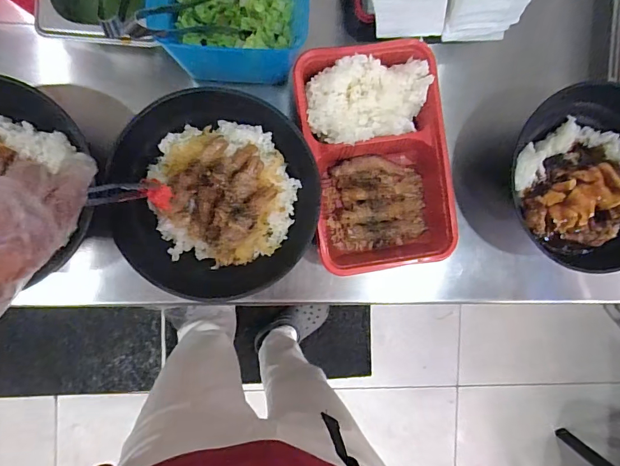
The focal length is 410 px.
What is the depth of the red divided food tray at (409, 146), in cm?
41.6
